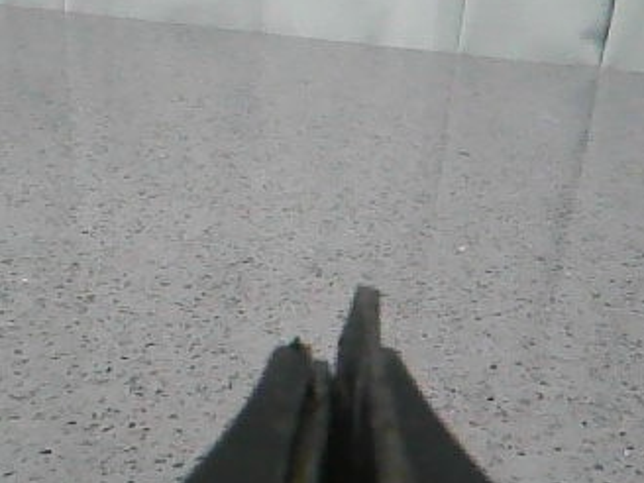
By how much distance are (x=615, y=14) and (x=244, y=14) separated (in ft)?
0.97

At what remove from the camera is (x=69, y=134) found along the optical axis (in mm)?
501

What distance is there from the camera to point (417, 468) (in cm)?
8.9

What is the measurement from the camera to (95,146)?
48.8cm

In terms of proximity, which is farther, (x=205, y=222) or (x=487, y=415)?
(x=205, y=222)

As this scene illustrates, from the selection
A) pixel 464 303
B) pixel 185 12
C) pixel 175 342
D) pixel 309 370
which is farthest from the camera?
pixel 185 12

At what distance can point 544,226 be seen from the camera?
0.44 m

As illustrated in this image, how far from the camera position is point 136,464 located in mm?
259

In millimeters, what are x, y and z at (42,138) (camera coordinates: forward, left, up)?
(491, 142, 52)

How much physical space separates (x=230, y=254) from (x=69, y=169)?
4.52 inches

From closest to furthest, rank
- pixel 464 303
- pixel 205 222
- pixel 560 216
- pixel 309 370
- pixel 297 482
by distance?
pixel 297 482
pixel 309 370
pixel 464 303
pixel 205 222
pixel 560 216

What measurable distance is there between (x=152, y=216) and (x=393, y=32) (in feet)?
1.35

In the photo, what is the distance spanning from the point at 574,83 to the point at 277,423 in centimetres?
65.1

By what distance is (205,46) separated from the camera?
714 millimetres

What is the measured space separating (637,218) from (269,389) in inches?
15.09

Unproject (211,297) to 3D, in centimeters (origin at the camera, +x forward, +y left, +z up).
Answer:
(34.9, 4.0, -2.0)

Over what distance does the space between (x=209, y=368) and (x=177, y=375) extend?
0.01 meters

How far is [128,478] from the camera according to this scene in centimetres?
25.4

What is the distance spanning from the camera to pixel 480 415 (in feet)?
0.96

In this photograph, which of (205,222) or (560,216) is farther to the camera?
(560,216)

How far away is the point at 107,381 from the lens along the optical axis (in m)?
0.29

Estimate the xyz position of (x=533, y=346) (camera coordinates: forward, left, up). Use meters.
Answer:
(0.334, -0.073, -0.036)

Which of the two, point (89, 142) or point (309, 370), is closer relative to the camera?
point (309, 370)
